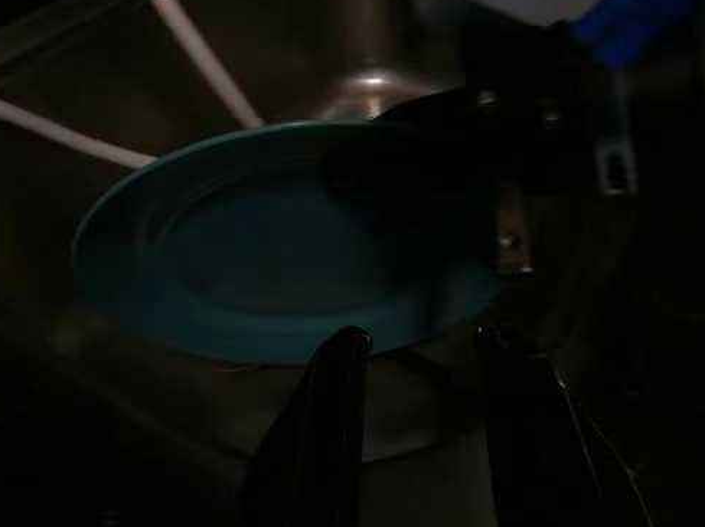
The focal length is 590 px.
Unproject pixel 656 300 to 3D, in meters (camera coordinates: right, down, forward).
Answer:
(0.088, 0.011, 0.166)

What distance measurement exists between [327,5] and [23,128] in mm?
312

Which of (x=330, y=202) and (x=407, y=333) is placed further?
(x=407, y=333)

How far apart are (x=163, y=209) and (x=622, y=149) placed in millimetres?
157

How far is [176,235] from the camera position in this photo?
0.791ft

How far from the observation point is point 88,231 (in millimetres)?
206

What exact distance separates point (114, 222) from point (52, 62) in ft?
0.789

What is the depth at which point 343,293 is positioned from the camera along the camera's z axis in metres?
0.299

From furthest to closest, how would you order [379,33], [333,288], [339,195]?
[379,33], [333,288], [339,195]

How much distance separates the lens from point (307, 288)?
29.3cm

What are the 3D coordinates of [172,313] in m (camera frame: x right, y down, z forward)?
(-0.084, 0.023, 0.278)

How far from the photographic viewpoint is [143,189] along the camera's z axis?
20.3 centimetres

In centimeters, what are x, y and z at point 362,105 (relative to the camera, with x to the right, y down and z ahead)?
(1.1, -16.9, 63.2)

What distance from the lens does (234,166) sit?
0.695 ft

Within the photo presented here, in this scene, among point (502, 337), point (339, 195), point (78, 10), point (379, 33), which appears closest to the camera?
point (502, 337)

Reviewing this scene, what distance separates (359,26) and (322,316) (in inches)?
15.36

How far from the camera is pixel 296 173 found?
0.227m

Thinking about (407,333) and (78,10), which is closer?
(407,333)

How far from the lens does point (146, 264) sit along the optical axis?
246 mm

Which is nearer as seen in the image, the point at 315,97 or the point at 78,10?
the point at 78,10

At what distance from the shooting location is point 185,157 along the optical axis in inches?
7.68

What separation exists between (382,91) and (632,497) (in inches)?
23.82

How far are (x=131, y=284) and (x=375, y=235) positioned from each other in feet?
0.345
